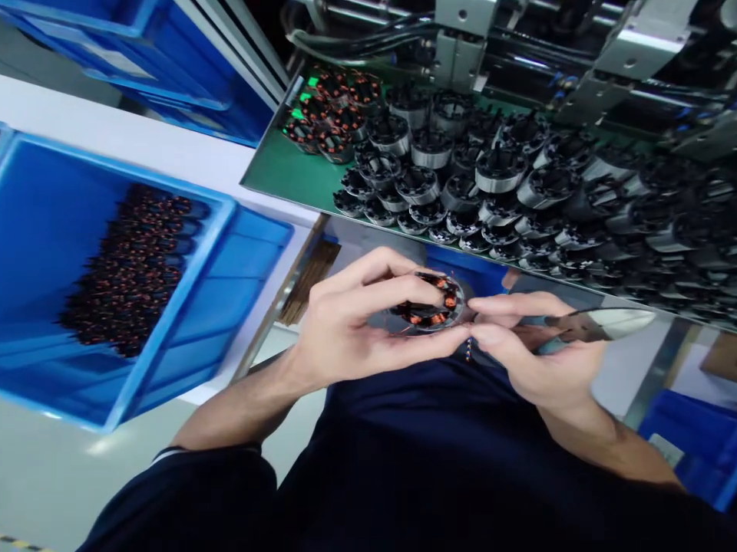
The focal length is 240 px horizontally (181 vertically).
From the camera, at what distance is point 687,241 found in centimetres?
17.9

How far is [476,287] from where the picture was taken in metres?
1.115

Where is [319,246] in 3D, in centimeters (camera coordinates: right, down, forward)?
(-14.7, -12.6, 82.3)

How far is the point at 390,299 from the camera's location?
0.143 m

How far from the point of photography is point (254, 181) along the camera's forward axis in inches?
17.23

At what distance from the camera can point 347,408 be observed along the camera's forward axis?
1.227 ft

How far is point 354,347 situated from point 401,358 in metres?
0.032

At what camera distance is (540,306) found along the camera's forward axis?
12.6cm

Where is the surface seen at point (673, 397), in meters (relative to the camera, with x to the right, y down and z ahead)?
(0.591, 0.319, 0.357)

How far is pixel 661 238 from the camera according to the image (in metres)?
0.195

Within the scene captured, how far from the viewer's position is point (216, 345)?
53.1 centimetres

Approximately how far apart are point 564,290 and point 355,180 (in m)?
0.439

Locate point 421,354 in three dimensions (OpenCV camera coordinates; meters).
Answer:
(0.035, 0.068, 0.152)

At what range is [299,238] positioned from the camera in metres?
0.535
